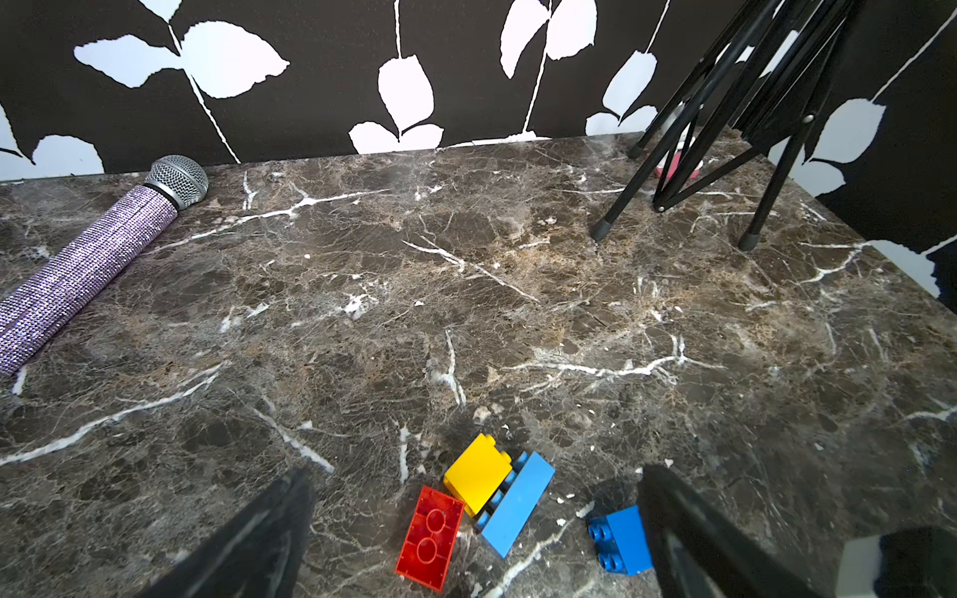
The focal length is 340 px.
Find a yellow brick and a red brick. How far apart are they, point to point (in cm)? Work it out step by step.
Yellow brick: at (477, 471), depth: about 23.7 cm
Red brick: at (430, 538), depth: about 22.6 cm
Gap in the image plane: about 4.8 cm
Depth gap = 23.7 - 22.6 = 1.1 cm
Total distance = sqrt(gap in the image plane^2 + depth gap^2) = sqrt(4.8^2 + 1.1^2) = 4.9 cm
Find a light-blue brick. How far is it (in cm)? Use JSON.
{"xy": [517, 504], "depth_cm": 22.8}
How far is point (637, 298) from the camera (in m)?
0.38
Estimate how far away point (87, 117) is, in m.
0.39
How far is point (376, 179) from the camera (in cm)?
45.3
